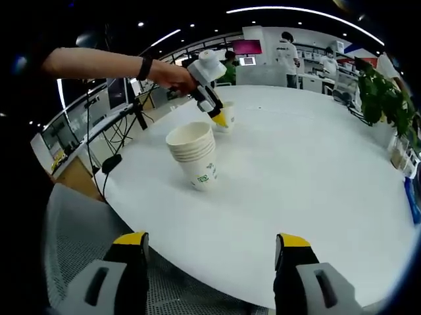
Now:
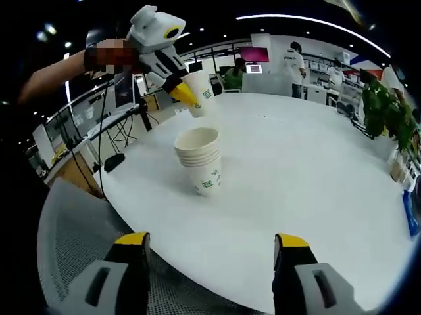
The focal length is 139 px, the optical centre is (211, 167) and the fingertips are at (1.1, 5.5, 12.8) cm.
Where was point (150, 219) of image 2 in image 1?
[150, 217]
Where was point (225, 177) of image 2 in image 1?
[222, 171]
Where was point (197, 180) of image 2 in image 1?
[192, 175]
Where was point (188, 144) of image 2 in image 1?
[180, 139]
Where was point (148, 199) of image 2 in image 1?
[147, 198]
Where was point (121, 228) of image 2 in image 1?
[120, 229]
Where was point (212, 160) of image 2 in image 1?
[205, 154]
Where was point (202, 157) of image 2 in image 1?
[194, 151]
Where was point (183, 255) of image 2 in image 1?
[183, 252]
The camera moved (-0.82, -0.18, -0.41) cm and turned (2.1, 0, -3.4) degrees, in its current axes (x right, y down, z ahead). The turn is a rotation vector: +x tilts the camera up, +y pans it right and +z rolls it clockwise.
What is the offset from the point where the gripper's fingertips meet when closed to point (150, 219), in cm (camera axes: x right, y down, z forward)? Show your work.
Match in image 1: (150, 217)
Lens distortion: too large to triangulate
Depth by eye ≈ 24.5 cm
Right of the camera ≈ -12.1 cm
Down from the camera ≈ 10.4 cm
From the fingertips = (right, down, depth) - fingertips = (-12.1, 10.4, 24.5) - (1.1, 5.5, 12.8) = (-13.2, 4.9, 11.7) cm
Between the fingers? no
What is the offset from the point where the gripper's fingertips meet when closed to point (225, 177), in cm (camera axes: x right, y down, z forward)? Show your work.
Match in image 1: (222, 171)
Lens distortion: small
Corrected for the turn = (222, 171) rotated by (-2.1, 0, 3.4) degrees = (222, 177)
Shift in x = 222 - 225 = -3 px, too small to triangulate
Depth by eye ≈ 30.5 cm
Right of the camera = (x - centre x) · depth / focal length = (225 - 211) · 30.5 / 139 = 3.1 cm
Down from the camera = (y - centre y) · depth / focal length = (177 - 167) · 30.5 / 139 = 2.2 cm
From the fingertips = (right, down, depth) - fingertips = (3.1, 2.2, 30.5) - (1.1, 5.5, 12.8) = (2.0, -3.3, 17.7) cm
Between the fingers? no
